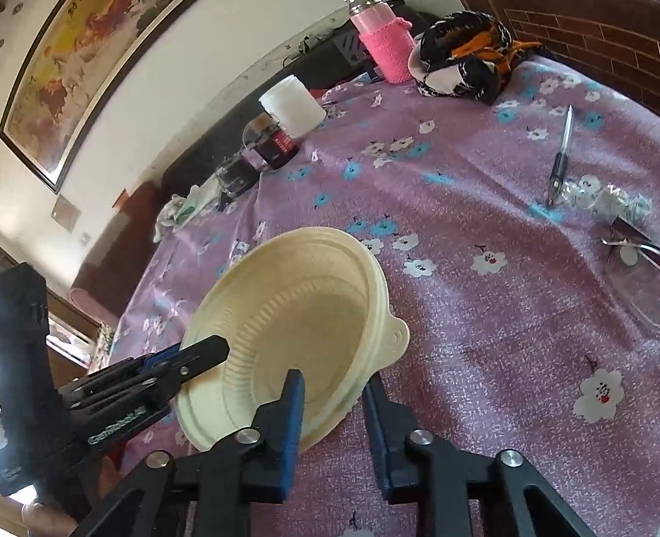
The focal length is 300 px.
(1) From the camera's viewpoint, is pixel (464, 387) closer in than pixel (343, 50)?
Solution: Yes.
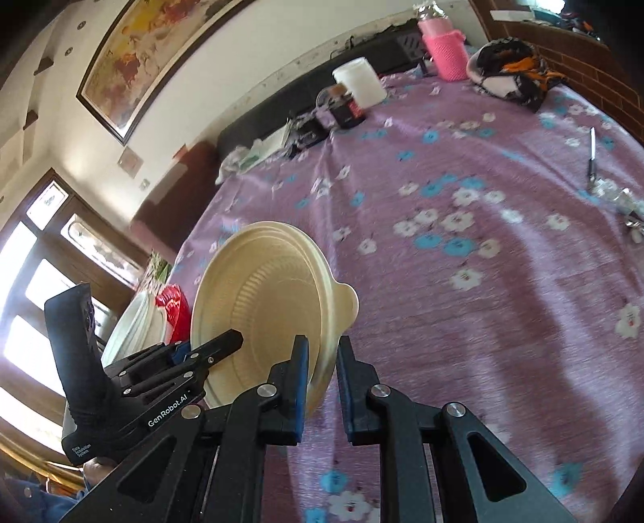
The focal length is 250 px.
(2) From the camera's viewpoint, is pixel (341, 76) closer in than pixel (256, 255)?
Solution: No.
